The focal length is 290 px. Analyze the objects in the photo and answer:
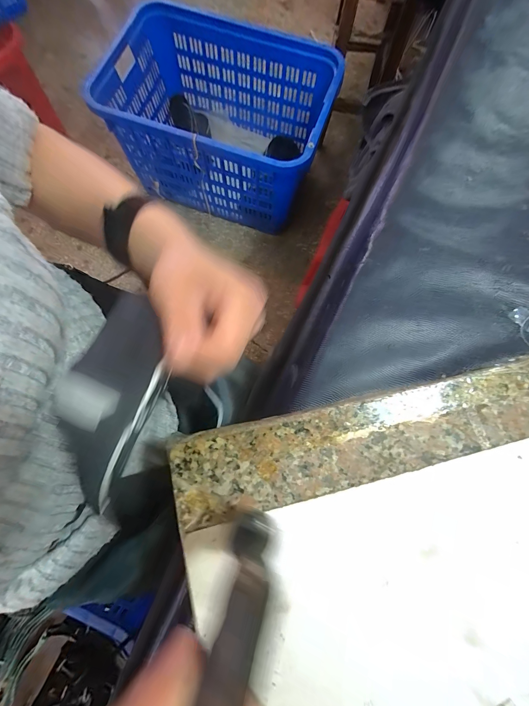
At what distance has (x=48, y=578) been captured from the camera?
249mm

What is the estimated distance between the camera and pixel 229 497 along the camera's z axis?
204 millimetres

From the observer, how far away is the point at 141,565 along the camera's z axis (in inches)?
12.17

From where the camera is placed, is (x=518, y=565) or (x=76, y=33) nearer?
(x=518, y=565)

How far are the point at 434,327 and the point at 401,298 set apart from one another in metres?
0.04

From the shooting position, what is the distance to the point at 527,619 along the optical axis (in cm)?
19.1

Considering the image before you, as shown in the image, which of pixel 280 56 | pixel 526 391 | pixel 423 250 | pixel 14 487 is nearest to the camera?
pixel 14 487

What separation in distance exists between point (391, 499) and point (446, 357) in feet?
0.41

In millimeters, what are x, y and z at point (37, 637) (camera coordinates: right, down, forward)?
(-448, 564, 568)

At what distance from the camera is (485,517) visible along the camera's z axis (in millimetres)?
206

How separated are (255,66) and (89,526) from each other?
1250 millimetres

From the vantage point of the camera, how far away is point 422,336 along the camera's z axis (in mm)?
252

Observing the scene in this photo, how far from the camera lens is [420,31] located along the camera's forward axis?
47.50 inches

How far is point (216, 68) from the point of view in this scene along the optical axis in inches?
38.46

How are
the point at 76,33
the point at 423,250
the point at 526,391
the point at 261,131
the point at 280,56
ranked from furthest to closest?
the point at 76,33
the point at 261,131
the point at 280,56
the point at 423,250
the point at 526,391

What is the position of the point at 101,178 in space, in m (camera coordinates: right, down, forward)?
(-0.134, -0.143, 0.244)

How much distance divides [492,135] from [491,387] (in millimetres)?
266

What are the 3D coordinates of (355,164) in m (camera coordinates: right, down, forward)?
(0.228, -0.468, 0.741)

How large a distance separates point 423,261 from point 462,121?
17.6 cm

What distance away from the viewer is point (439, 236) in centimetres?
27.5

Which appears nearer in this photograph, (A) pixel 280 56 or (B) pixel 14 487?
(B) pixel 14 487

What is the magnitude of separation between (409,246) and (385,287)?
0.05 meters

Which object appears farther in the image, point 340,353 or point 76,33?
point 76,33
